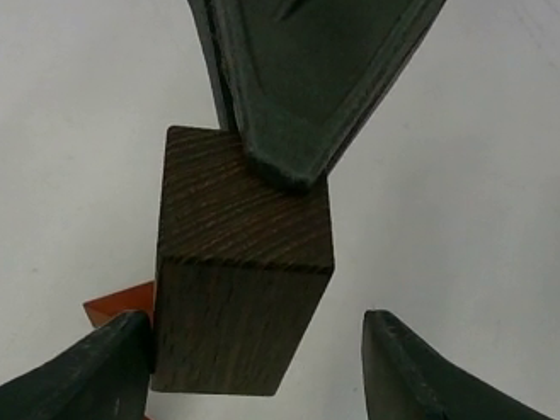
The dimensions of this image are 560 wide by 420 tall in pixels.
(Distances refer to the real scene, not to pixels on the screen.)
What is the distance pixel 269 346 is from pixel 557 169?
15.15 inches

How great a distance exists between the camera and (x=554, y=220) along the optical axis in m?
0.436

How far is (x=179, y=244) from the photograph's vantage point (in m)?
0.114

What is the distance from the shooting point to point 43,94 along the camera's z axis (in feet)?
1.658

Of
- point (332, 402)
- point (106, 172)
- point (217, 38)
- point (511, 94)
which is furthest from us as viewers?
point (511, 94)

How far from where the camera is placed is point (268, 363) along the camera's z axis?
0.145 metres

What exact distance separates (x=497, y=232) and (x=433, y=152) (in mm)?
78

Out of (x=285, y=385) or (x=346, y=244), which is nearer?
(x=285, y=385)

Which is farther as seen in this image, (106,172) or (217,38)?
(106,172)

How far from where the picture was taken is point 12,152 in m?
0.468

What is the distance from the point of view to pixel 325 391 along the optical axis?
35.2 centimetres

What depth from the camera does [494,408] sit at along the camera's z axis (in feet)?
0.304

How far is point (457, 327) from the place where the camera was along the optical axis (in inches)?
15.11

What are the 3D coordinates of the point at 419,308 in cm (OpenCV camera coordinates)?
(8.3, 5.9, 39.3)

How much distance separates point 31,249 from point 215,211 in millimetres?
332

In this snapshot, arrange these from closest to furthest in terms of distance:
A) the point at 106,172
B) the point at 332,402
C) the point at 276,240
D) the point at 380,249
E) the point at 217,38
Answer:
the point at 276,240 < the point at 217,38 < the point at 332,402 < the point at 380,249 < the point at 106,172

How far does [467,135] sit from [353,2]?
0.356 m

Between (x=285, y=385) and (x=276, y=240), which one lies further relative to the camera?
(x=285, y=385)

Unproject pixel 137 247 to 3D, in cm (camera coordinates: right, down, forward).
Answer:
(-9.0, 2.4, 41.9)

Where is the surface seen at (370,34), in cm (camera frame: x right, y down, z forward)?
(2.0, -3.8, 14.6)

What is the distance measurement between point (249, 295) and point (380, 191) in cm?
33.8

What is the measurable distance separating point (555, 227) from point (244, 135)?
1.180 ft

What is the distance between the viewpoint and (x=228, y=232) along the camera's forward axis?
0.384 feet
